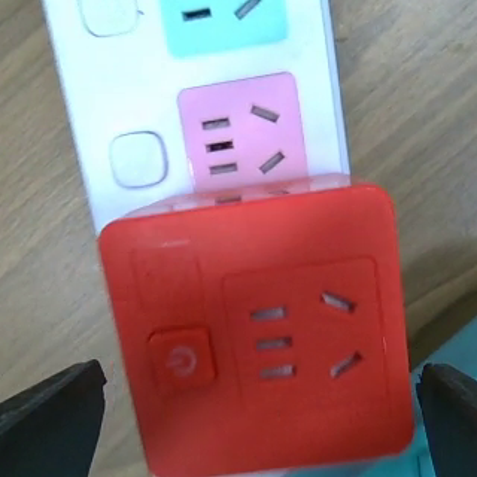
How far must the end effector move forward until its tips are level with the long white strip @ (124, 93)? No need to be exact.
about 7 centimeters
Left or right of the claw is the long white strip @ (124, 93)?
left
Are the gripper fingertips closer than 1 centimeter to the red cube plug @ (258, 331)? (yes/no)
no
